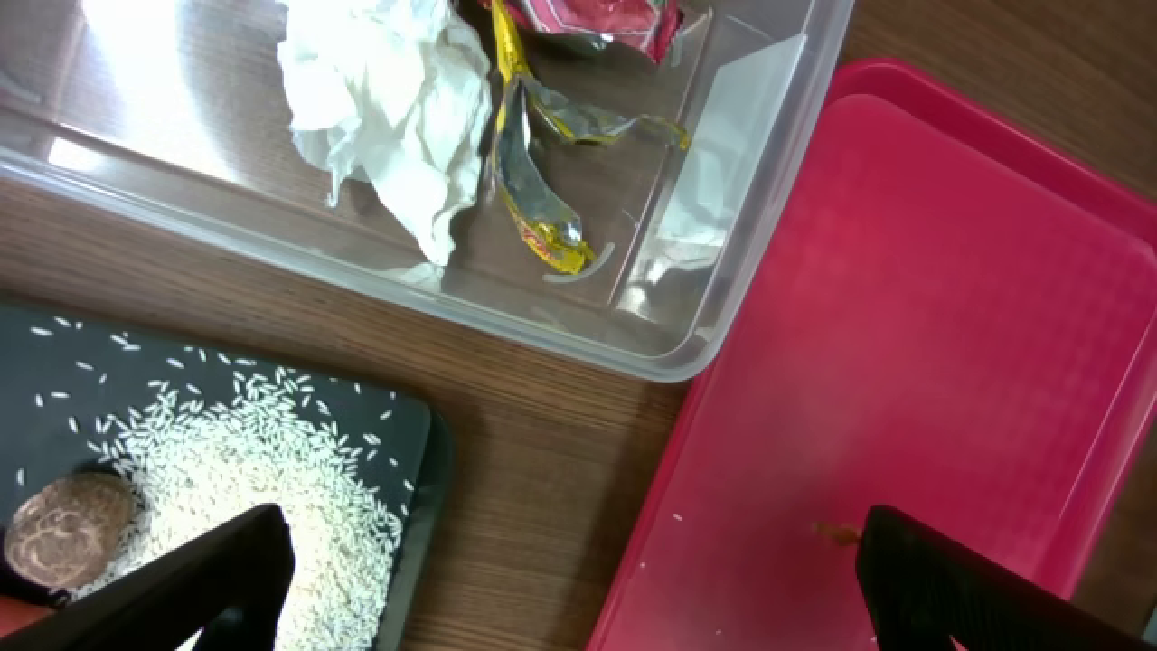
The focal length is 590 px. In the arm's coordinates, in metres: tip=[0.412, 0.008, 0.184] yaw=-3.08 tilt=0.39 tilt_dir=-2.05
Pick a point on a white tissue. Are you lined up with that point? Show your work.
White tissue: at (384, 62)
Where the gripper would land: (493, 347)
Offset right in the picture ≈ -0.044 m
Offset up in the picture ≈ 0.118 m
Picture right, in the arm's axes = (cos(yaw), sin(yaw)) = (cos(-3.08), sin(-3.08)) = (-0.998, -0.062)
Picture up, in the arm's axes = (-sin(yaw), cos(yaw)) = (0.062, -0.998)
Move = offset right × picture right + offset up × picture up = -0.044 × (-0.998, -0.062) + 0.118 × (0.062, -0.998) = (0.051, -0.115) m
New position = tip + move = (0.412, 0.008) + (0.051, -0.115) = (0.463, -0.107) m
Length of the move = √(0.051² + (-0.115)²) = 0.126 m
Lined up (within 0.02 m)? 0.126 ≥ 0.02, so no
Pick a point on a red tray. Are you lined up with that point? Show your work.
Red tray: at (930, 380)
Where the gripper would land: (493, 347)
Offset right in the picture ≈ 0.250 m
Offset up in the picture ≈ -0.025 m
Picture right, in the arm's axes = (cos(yaw), sin(yaw)) = (cos(-3.08), sin(-3.08)) = (-0.998, -0.062)
Picture up, in the arm's axes = (-sin(yaw), cos(yaw)) = (0.062, -0.998)
Move = offset right × picture right + offset up × picture up = 0.250 × (-0.998, -0.062) + (-0.025) × (0.062, -0.998) = (-0.251, 0.009) m
New position = tip + move = (0.412, 0.008) + (-0.251, 0.009) = (0.161, 0.017) m
Length of the move = √((-0.251)² + 0.009²) = 0.251 m
Lined up (within 0.02 m)? 0.251 ≥ 0.02, so no
